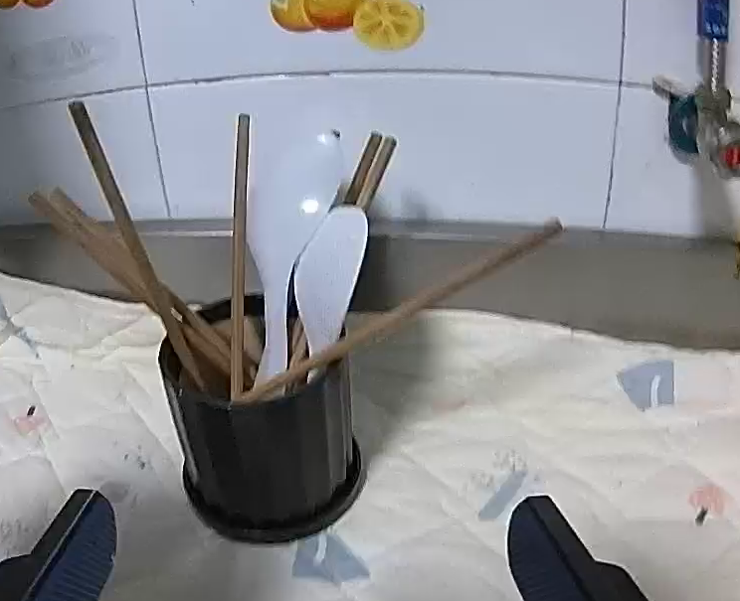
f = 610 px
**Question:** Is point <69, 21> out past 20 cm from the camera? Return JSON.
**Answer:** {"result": true}

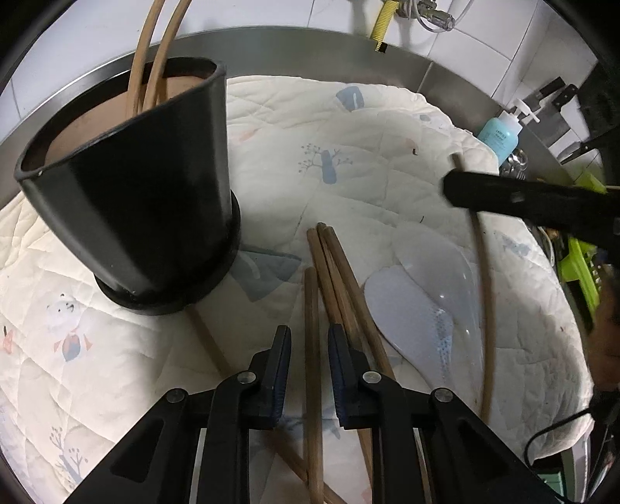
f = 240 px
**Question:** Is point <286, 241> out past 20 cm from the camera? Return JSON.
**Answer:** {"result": false}

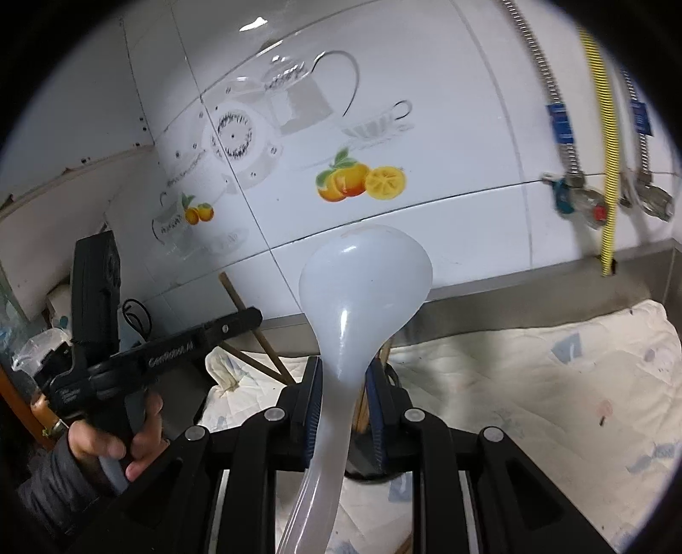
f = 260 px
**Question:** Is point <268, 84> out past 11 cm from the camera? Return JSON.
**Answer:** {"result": true}

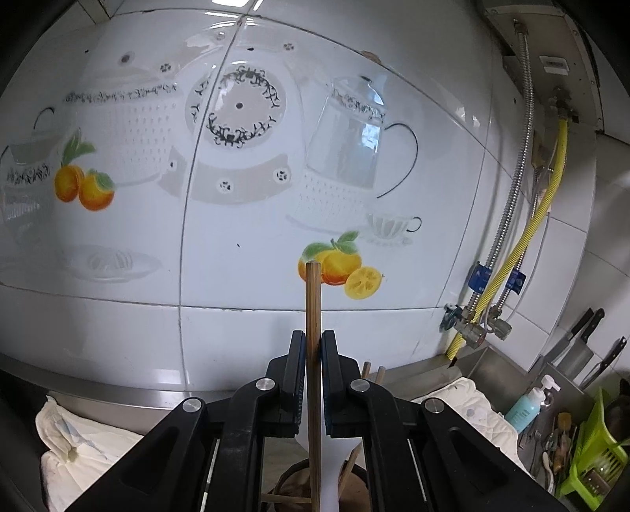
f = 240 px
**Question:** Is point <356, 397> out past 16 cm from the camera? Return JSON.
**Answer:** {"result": false}

